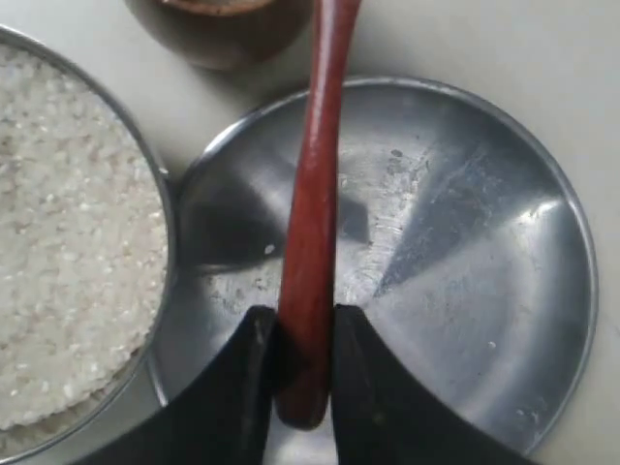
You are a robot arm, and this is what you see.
Q: how far is it point (232, 237) to point (488, 353)
Report lengths in cm. A rough figure will do.
A: About 13 cm
Q: I need the actual distance from point (426, 308) to the plate near (465, 252), not the on-screen one. Report lengths in cm. A rough figure will do.
A: About 3 cm
